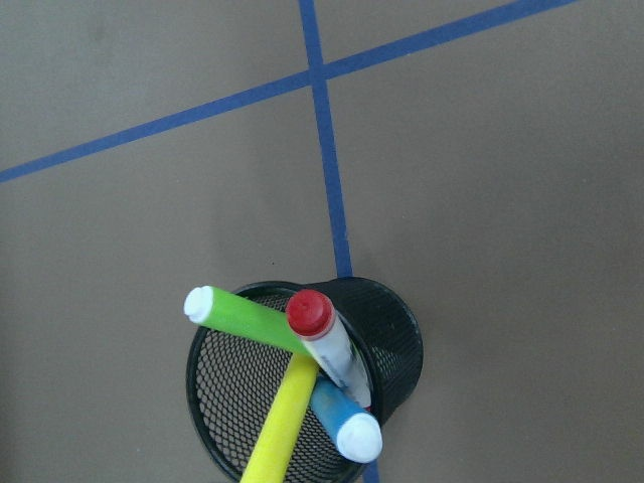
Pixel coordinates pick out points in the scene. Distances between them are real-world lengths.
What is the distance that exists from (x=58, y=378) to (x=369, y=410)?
1.021ft

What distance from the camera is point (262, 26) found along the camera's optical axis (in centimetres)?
30.8

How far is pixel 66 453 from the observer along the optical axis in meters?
0.376

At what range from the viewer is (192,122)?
32.9 cm

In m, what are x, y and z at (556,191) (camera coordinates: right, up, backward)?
(0.120, 0.025, -0.238)

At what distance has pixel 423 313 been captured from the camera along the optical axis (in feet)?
0.865

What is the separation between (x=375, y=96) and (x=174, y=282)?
0.621 feet

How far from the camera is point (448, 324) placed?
0.258m

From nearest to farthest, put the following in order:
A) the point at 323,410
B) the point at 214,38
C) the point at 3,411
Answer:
1. the point at 323,410
2. the point at 214,38
3. the point at 3,411

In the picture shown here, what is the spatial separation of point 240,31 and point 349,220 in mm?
151

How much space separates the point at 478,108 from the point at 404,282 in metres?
0.105

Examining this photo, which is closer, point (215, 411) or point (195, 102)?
point (215, 411)

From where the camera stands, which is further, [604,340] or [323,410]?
[604,340]

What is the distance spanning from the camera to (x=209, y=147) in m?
0.323

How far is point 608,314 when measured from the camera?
0.228 meters

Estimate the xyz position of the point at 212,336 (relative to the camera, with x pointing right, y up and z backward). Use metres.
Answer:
(-0.050, -0.044, -0.212)

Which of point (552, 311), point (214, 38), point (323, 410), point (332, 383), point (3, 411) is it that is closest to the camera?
point (323, 410)

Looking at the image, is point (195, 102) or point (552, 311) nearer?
point (552, 311)

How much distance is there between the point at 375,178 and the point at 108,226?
21.7cm

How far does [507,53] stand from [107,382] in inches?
14.02

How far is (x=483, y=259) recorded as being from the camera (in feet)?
0.825

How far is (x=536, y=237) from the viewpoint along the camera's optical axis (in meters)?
0.241

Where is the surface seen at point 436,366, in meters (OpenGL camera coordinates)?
(0.064, -0.071, -0.260)
